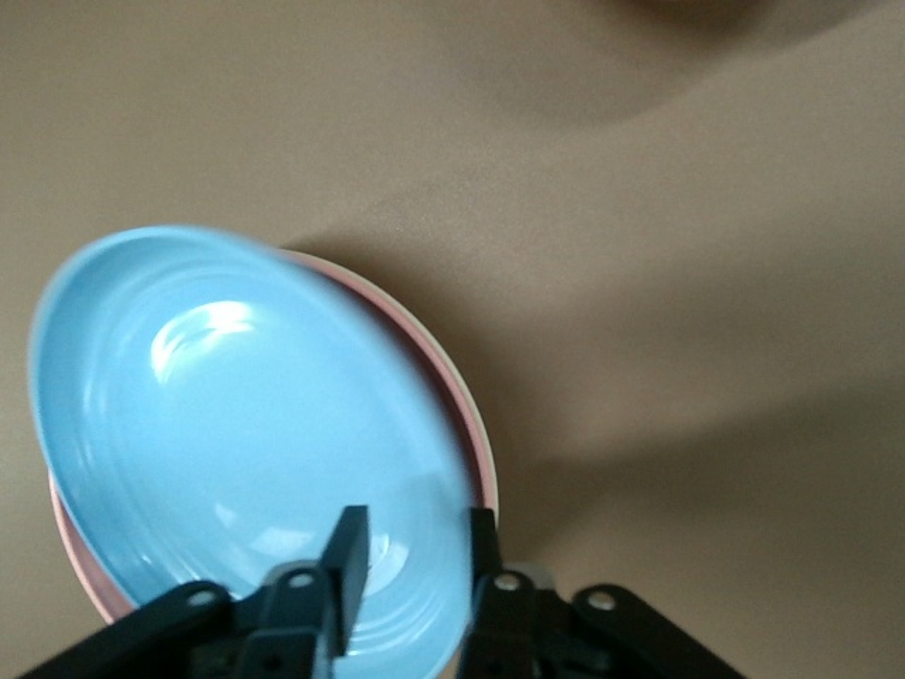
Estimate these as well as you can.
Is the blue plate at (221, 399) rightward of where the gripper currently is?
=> no
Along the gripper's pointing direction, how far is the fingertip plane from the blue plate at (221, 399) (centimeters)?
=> 7.7
